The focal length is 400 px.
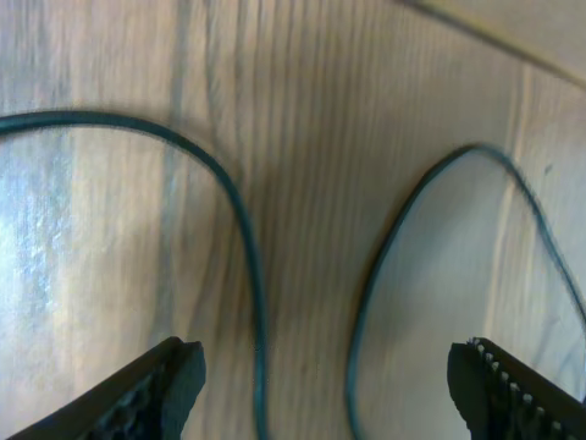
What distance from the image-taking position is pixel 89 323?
0.453ft

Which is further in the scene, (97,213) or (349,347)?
(349,347)

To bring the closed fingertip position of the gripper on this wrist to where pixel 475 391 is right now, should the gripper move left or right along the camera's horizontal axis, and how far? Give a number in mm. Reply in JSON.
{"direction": "right", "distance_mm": 34}

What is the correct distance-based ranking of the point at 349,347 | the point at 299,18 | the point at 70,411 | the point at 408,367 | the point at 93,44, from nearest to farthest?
the point at 70,411, the point at 93,44, the point at 299,18, the point at 349,347, the point at 408,367

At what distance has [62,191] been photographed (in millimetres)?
130

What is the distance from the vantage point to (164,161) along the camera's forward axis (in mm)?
143

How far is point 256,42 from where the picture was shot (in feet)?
0.501

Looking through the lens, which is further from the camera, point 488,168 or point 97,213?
point 488,168

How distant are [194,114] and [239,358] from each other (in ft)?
0.319

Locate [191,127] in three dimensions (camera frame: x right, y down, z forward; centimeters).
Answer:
(-3.6, -3.3, 14.5)

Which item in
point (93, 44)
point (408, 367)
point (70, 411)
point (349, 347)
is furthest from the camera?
point (408, 367)

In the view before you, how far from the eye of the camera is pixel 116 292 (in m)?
0.141

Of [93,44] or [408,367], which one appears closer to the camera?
[93,44]

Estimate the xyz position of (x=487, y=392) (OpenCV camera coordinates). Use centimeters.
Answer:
(4.1, 3.7, 8.1)

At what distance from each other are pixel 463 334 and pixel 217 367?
0.148m

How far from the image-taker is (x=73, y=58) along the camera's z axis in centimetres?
12.8

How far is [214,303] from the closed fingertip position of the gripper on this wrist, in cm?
7.2

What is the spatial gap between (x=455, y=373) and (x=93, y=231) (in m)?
0.119

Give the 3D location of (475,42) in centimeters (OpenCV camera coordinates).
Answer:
(9.9, -9.6, 20.6)

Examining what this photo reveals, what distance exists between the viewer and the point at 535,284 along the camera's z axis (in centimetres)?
25.8

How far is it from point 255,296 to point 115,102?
87 mm

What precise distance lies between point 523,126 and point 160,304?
0.226m

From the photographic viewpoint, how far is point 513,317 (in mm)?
250

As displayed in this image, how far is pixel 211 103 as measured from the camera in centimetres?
14.8

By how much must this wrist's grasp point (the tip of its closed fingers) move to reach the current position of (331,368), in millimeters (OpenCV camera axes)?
(11, 36, 91)

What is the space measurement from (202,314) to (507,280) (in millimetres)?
193

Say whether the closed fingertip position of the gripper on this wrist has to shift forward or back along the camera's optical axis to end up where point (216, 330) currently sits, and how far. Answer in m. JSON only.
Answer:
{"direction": "forward", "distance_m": 0.063}
